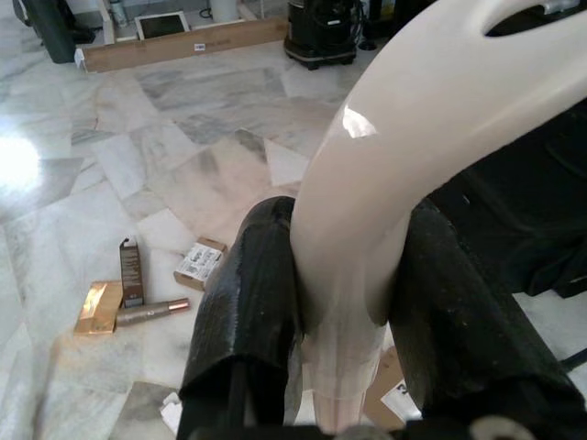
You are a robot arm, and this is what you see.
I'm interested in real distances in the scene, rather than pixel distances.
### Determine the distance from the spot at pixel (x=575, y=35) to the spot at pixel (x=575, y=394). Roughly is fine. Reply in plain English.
It comes to 3 inches.

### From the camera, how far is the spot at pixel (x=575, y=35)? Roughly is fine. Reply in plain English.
It's roughly 3 inches from the lens.

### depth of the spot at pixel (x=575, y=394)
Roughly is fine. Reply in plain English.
Maybe 3 inches.

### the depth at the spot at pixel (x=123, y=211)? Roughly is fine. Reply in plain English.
Approximately 43 inches.

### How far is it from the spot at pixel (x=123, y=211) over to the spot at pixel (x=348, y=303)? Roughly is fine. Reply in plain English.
~46 inches

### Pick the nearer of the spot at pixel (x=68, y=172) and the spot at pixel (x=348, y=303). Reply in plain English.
The spot at pixel (x=348, y=303) is in front.

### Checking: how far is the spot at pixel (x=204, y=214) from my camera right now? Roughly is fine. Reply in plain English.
43 inches from the camera.

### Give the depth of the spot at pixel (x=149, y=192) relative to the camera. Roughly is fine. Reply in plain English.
The spot at pixel (x=149, y=192) sits about 46 inches away.

